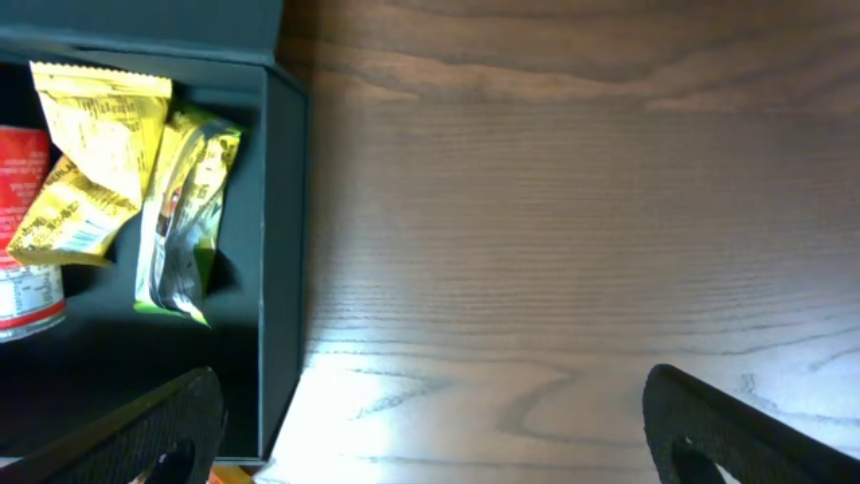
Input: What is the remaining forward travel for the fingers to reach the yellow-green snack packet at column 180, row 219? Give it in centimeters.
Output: 14 cm.
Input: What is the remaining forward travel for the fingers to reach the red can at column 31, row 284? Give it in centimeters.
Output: 11 cm.
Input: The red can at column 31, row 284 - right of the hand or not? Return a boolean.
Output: False
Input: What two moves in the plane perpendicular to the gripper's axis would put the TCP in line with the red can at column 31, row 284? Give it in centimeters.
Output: 19 cm to the left, 4 cm down.
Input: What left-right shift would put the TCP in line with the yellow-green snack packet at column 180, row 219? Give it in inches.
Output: 5 in to the left.
